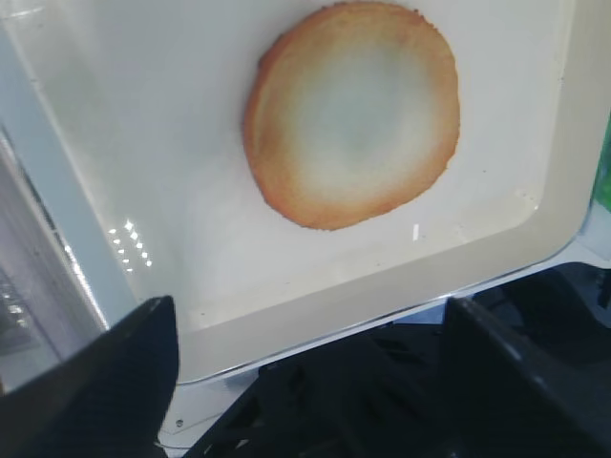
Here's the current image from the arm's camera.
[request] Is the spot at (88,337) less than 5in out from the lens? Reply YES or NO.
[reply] NO
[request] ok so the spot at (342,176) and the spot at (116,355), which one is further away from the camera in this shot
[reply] The spot at (342,176) lies farther out.
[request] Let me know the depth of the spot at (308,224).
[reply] 8.3in from the camera.
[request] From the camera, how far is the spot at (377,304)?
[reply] Close to 10.0in.
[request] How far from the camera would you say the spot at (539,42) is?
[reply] Maybe 8.8in.
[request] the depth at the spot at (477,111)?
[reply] I'd estimate 9.1in.
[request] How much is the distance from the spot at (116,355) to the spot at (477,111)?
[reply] ~8.0in
